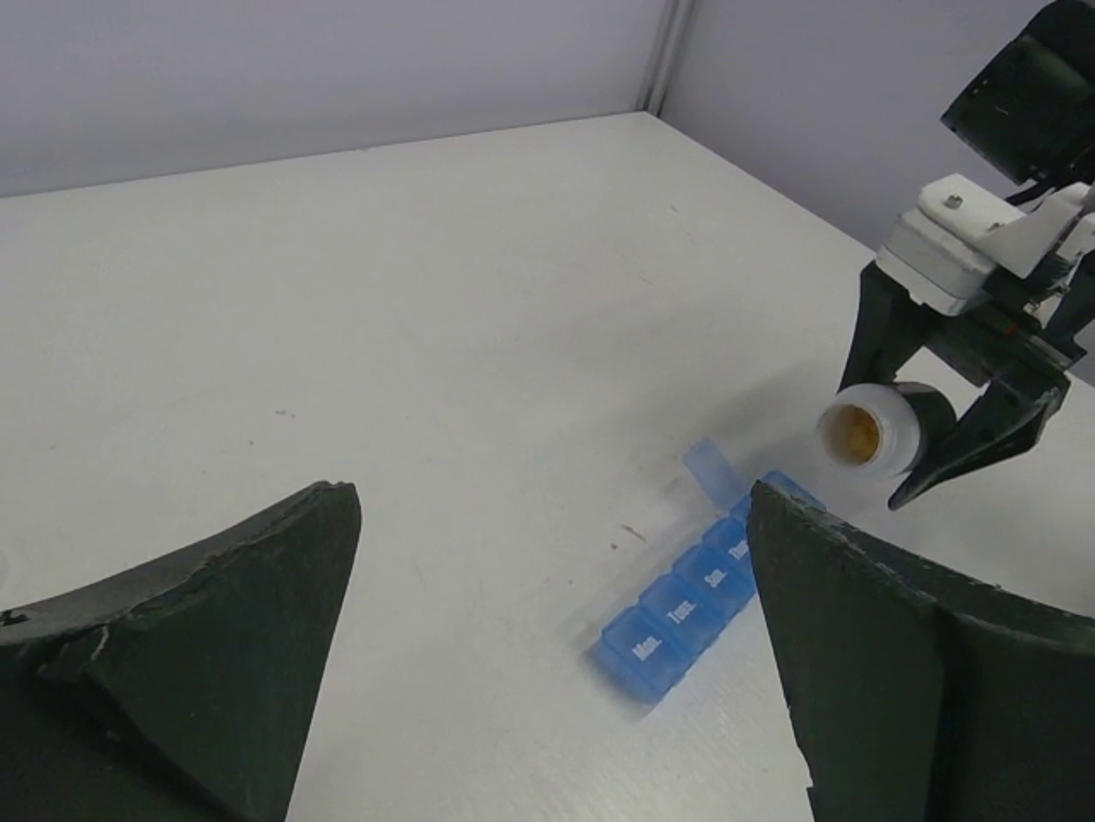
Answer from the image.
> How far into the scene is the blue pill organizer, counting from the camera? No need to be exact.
about 12 inches
